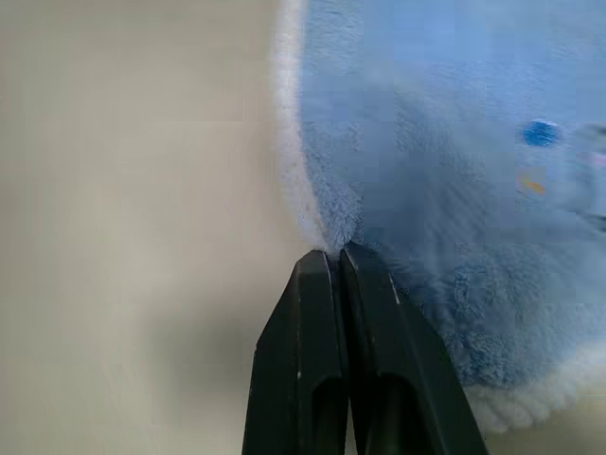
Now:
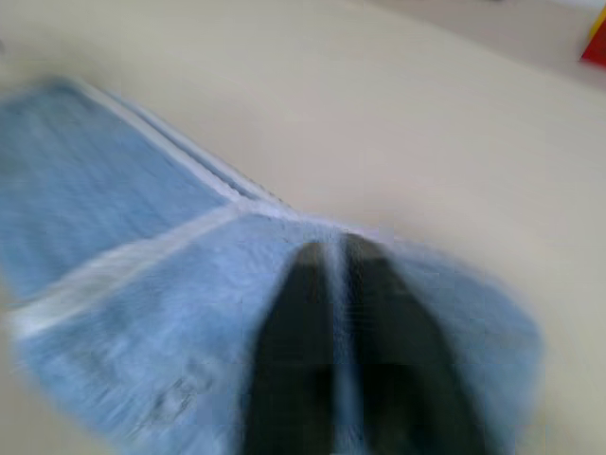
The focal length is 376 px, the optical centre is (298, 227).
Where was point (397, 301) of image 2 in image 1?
on the gripper
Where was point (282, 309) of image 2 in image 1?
on the gripper
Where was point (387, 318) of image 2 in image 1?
on the gripper
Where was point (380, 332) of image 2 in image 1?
on the gripper
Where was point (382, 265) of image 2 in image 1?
on the gripper
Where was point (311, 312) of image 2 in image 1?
on the gripper
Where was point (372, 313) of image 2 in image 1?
on the gripper
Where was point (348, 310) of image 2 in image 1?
on the gripper
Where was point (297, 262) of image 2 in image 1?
on the gripper
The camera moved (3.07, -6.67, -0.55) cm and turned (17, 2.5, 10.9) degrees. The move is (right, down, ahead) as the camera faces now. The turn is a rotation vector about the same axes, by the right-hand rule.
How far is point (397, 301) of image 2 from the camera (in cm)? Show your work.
Same point in image 1: it moves with the camera, so can't triangulate
Depth by eye ≈ 7.0 cm
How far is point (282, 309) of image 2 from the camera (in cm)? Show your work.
Same point in image 1: it moves with the camera, so can't triangulate
Depth by eye ≈ 7.1 cm
